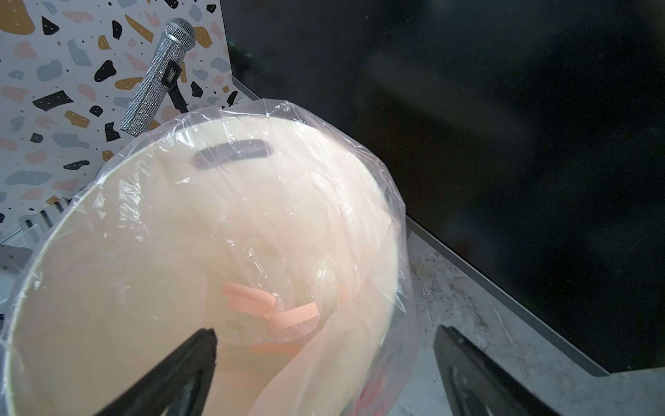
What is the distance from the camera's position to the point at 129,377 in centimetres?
19.7

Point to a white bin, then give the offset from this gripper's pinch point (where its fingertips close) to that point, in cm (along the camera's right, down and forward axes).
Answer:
(53, 234), offset (-20.4, -3.2, 7.7)

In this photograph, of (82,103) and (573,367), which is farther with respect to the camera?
(82,103)

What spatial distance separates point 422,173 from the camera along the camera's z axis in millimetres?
251

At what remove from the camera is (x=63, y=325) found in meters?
0.166

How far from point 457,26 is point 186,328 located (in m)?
0.362

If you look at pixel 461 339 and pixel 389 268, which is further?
pixel 389 268

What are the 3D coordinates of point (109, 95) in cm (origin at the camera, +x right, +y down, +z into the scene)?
(-50.4, -24.0, 53.6)

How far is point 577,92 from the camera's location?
0.472 ft

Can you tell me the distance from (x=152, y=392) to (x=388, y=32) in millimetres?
267

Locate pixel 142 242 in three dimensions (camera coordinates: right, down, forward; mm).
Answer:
(-176, 31, 220)

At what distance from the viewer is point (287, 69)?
0.331m

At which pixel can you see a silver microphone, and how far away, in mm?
(158, 72), 441 mm

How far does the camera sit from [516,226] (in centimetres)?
20.5

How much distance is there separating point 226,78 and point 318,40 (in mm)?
583

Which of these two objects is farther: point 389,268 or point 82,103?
point 82,103

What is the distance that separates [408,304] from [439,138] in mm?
155

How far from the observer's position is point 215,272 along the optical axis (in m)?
0.298

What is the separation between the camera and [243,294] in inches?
12.62
